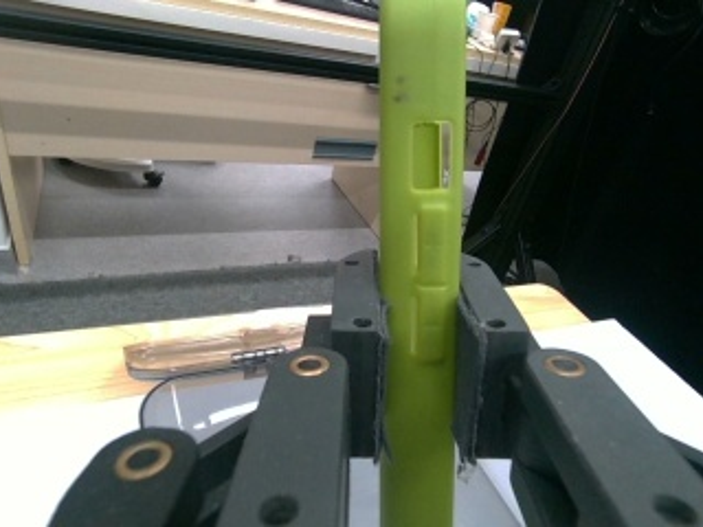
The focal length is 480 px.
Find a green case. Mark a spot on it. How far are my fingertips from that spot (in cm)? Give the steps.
Where the fingertips would meet: at (402, 294), depth ≈ 11.4 cm
Green case: at (420, 220), depth ≈ 8.8 cm
Forward = object depth - fingertip depth = 8.8 - 11.4 = -2.6 cm
Right of the fingertips ≈ 0.1 cm
Down from the fingertips ≈ -1.5 cm
Straight-line distance = √(forward² + right² + down²) = √((-2.6)² + 0.1² + (-1.5)²) = 3.0 cm
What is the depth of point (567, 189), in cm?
144.4
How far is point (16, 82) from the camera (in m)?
1.06
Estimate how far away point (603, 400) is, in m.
0.06
